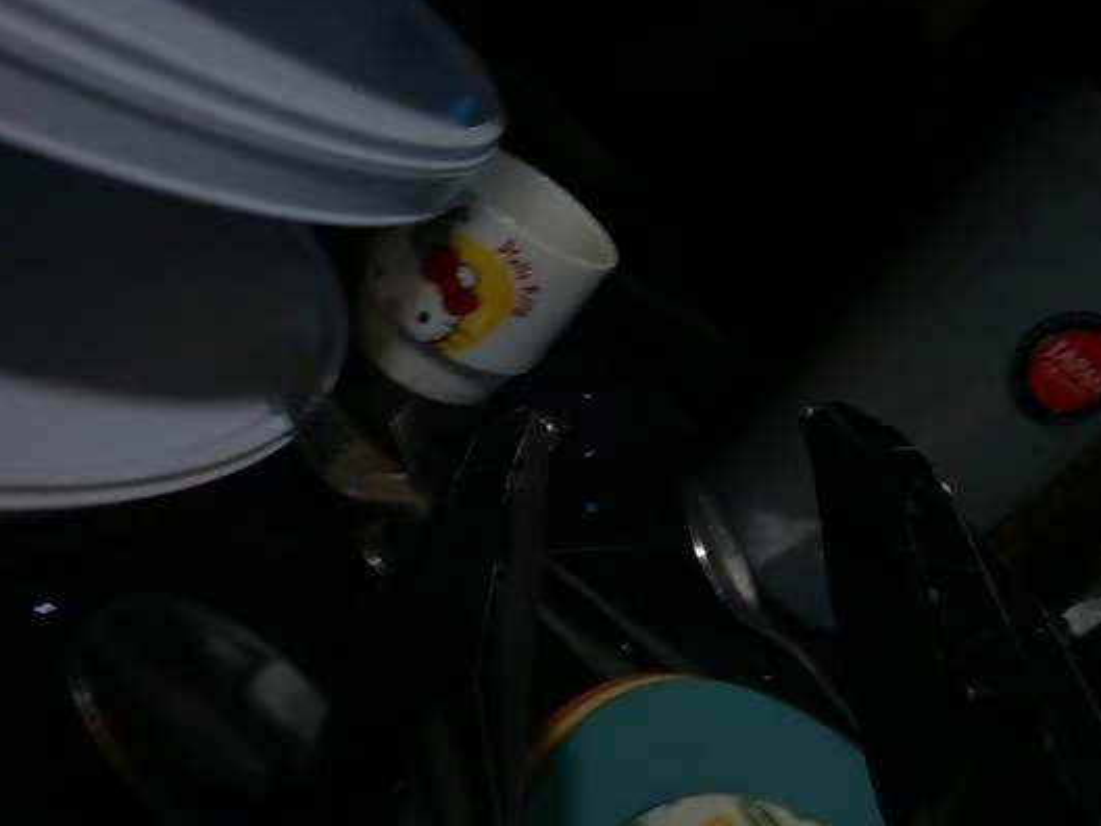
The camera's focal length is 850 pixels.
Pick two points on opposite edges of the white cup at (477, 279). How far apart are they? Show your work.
True size ≈ 10.4 cm
Edges: (385, 372), (565, 192)
Apparent size = √((565 − 385)² + (372 − 192)²) = 255 px
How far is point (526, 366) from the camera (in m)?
0.344
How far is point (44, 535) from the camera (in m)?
0.192
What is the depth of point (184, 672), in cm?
17.2
